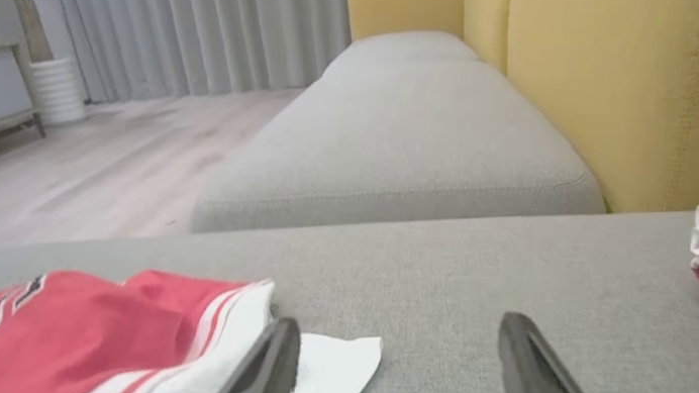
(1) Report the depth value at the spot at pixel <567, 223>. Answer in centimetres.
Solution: 39.6cm
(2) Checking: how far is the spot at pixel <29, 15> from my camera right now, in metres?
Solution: 3.306m
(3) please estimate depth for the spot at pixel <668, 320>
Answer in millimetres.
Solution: 253mm
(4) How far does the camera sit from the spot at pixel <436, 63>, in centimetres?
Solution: 144.6cm
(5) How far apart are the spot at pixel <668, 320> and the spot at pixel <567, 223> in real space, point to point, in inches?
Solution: 5.9in
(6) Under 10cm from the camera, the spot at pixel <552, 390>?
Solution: Yes
